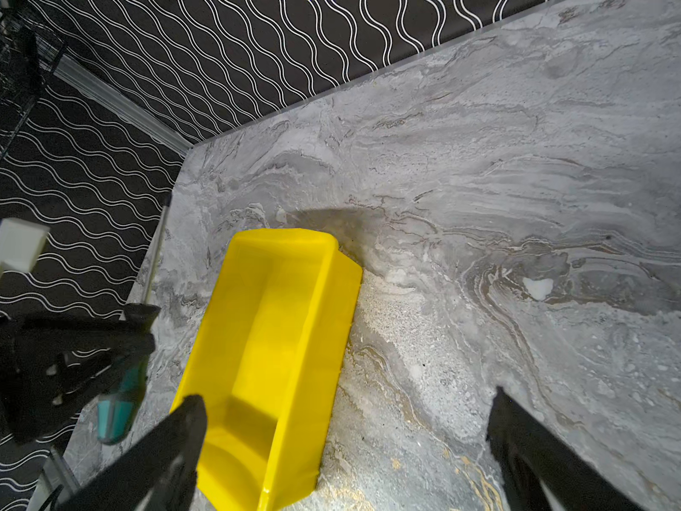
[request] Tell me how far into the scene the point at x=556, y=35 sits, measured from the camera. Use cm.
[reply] around 29.5 cm
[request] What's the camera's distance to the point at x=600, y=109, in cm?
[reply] around 24.8 cm
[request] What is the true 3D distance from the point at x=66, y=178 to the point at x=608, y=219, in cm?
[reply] around 96.2 cm
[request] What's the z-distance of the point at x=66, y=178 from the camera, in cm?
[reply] around 66.8 cm
